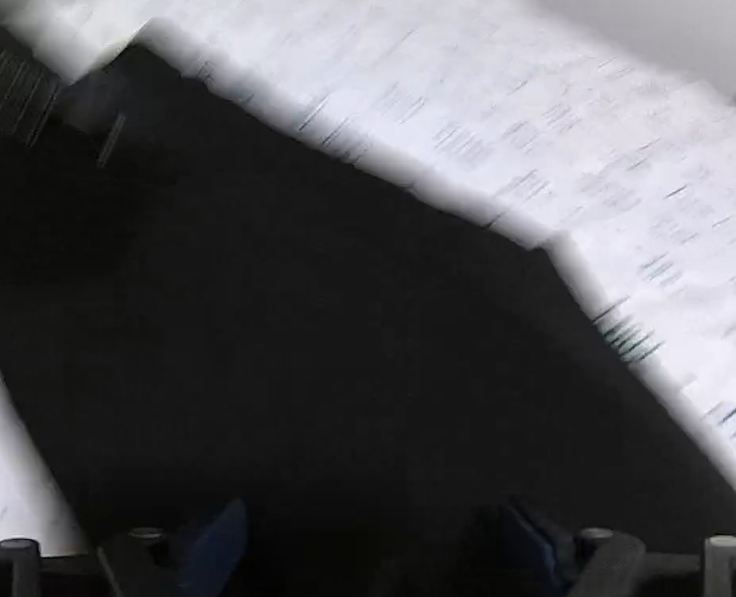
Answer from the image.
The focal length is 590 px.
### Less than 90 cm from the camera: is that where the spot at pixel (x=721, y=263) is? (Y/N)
Y

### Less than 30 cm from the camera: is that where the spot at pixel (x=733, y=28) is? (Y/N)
N

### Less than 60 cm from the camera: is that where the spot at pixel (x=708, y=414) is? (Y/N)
Y

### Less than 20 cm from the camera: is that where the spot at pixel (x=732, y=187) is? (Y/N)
N

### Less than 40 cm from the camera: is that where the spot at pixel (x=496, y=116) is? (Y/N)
N

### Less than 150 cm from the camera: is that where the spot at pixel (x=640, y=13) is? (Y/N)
Y

